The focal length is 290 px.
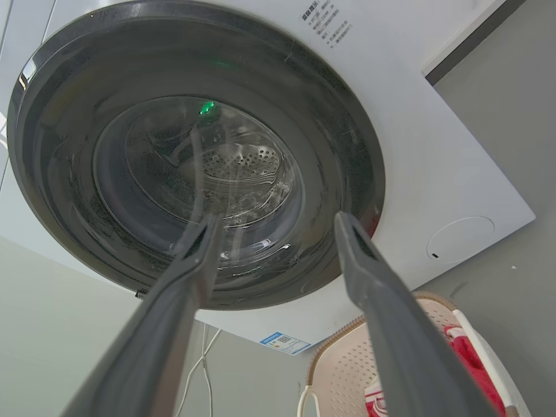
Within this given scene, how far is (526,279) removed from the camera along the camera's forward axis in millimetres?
474

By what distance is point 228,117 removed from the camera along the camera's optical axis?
39.1 cm

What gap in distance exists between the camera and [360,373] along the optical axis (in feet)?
1.895

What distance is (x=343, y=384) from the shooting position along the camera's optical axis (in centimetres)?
56.4

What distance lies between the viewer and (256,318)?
64.8cm

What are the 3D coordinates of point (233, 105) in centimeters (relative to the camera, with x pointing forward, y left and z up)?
(33.0, 5.2, 12.0)

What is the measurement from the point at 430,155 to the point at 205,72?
312mm

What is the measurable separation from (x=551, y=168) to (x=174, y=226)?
0.709 meters

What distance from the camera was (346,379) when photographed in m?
0.569

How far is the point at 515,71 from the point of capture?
69.9cm

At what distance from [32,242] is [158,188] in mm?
248

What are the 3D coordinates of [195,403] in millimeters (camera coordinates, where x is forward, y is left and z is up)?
(1134, 333, -782)

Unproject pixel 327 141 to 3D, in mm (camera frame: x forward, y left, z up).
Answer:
(342, -58, 80)

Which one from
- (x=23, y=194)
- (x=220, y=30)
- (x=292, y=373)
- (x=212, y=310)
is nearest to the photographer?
(x=220, y=30)

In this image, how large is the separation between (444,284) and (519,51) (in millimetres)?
640

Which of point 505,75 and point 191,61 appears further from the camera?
point 505,75

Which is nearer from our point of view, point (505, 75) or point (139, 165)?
point (139, 165)

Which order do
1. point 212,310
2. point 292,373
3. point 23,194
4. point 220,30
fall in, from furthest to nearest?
point 292,373 → point 212,310 → point 23,194 → point 220,30

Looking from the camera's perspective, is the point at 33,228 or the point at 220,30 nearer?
the point at 220,30

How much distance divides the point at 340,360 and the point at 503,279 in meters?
0.331

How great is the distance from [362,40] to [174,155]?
0.298m

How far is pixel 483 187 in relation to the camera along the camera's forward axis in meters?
0.440

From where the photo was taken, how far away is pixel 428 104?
0.353m
